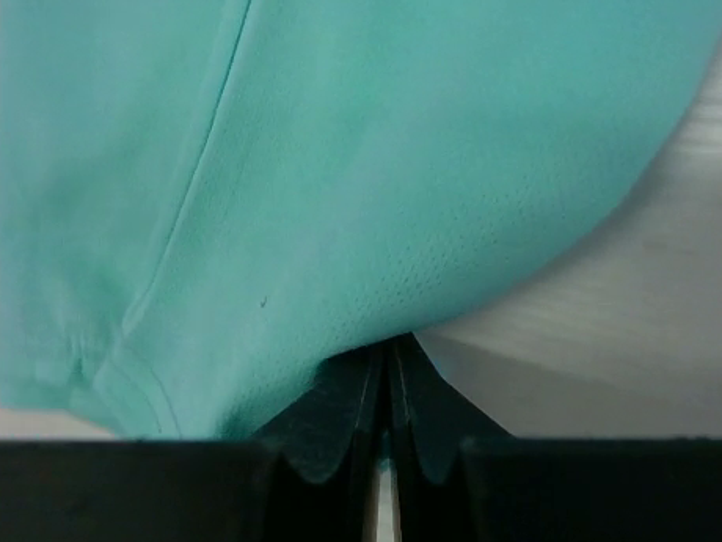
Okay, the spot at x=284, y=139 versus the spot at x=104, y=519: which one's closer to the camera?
The spot at x=104, y=519.

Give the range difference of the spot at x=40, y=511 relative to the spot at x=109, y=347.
Approx. -0.168 m.

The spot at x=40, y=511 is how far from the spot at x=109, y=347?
Approx. 0.180 m.

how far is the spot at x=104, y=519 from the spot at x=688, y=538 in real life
Approx. 0.029 m.

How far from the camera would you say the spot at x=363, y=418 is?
Approx. 0.093 m.

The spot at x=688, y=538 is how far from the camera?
Approx. 0.029 m.

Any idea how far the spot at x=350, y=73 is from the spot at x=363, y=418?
Approx. 0.090 m.

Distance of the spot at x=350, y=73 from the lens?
Approx. 0.149 m.

